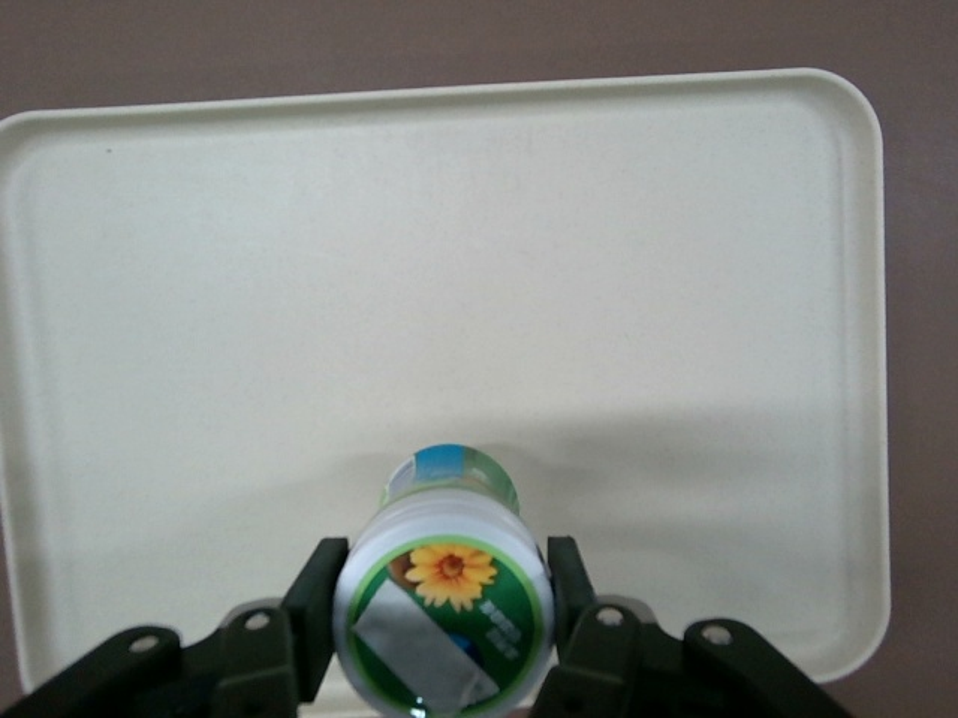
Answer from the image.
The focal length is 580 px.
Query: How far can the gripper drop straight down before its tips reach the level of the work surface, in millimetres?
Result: 109 millimeters
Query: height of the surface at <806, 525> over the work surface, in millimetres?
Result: 0 millimeters
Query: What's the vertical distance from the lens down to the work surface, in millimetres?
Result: 260 millimeters
